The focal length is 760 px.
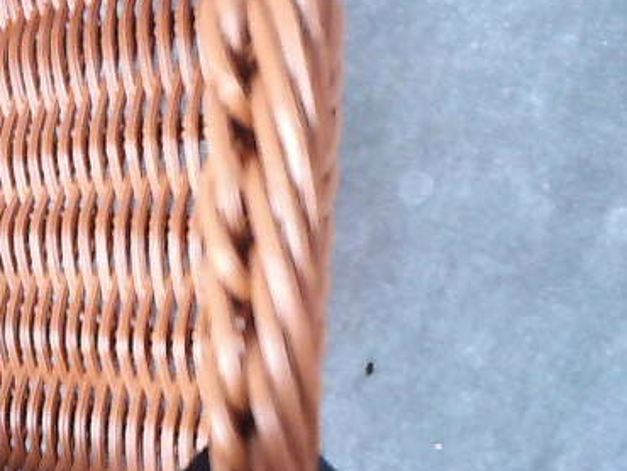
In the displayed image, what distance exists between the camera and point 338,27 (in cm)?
9.7

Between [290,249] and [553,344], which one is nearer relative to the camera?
[290,249]

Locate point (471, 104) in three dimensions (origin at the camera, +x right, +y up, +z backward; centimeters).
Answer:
(4.8, 4.0, -24.3)

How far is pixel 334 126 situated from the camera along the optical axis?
0.095 meters

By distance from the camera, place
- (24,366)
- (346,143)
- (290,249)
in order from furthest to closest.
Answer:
(346,143) > (24,366) > (290,249)

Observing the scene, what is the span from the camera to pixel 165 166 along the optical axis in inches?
7.05

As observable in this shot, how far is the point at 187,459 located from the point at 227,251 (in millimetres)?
87

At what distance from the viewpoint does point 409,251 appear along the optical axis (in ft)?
0.789

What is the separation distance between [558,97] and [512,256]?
0.048 m

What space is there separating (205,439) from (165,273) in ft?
0.129

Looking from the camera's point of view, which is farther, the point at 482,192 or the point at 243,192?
the point at 482,192

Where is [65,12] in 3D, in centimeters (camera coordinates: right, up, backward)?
(-6.4, 5.8, -20.1)

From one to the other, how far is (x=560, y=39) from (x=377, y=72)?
56 millimetres

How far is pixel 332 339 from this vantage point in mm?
244

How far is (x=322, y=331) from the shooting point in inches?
3.73

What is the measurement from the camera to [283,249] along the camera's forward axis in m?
0.091

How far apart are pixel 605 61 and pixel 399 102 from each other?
6.1 cm

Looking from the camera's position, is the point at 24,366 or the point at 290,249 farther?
the point at 24,366

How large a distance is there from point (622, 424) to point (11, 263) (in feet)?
0.555

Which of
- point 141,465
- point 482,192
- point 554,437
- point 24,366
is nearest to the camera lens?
point 141,465

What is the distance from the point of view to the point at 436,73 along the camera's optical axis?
0.249 meters

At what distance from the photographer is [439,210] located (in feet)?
0.785

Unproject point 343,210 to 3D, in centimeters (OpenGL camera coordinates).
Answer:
(1.0, 0.8, -25.2)
